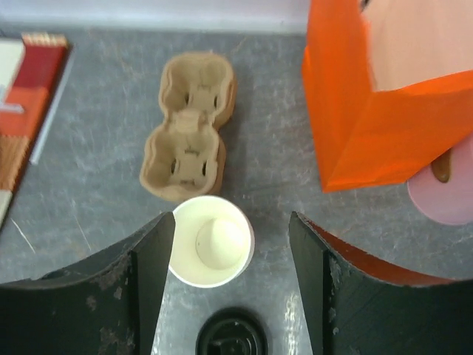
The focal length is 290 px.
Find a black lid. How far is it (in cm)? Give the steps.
Pixel: (232, 332)
Endpoints: (200, 331), (263, 331)
Size in the image = 263 − 200 = 63 px
Physical size ≈ 7.9 cm
Depth = focal length × physical size ÷ size in the image = 290 × 7.9 ÷ 63 = 36.4 cm
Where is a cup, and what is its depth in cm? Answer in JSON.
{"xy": [214, 236], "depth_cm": 35.2}
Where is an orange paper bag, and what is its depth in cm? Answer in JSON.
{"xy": [421, 75], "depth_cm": 15.5}
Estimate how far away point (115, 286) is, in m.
0.08
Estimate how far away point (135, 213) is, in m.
0.43
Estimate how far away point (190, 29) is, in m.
0.52
